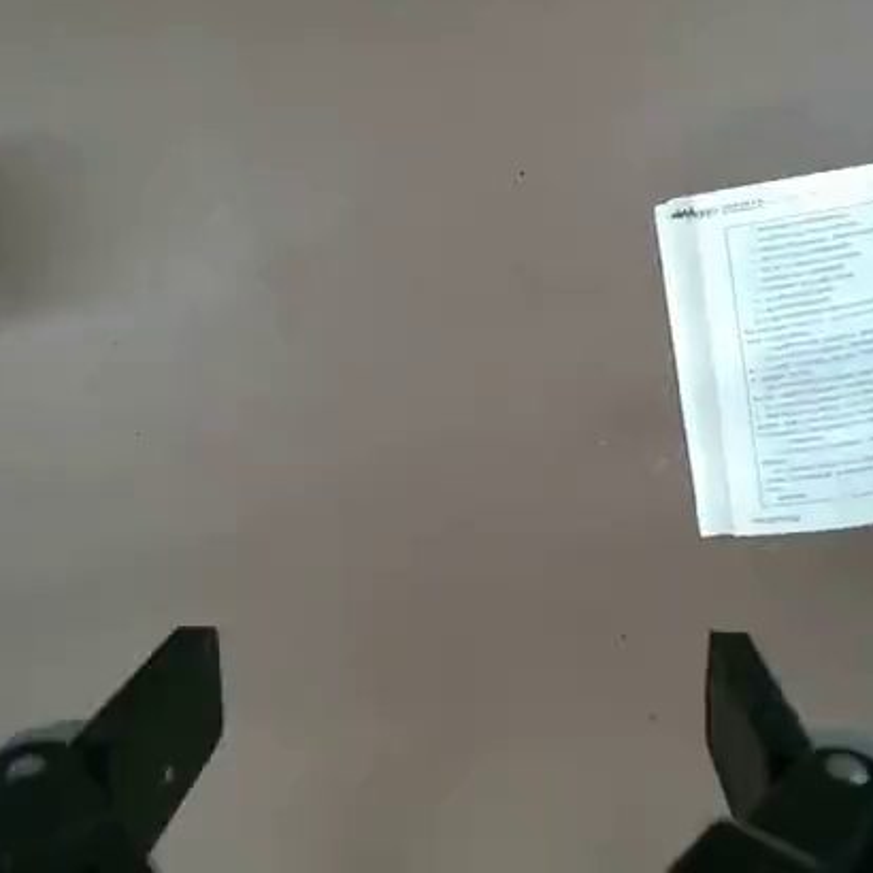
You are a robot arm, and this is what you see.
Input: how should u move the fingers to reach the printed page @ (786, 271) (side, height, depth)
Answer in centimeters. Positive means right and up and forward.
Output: [+17.9, +6.8, +39.3]
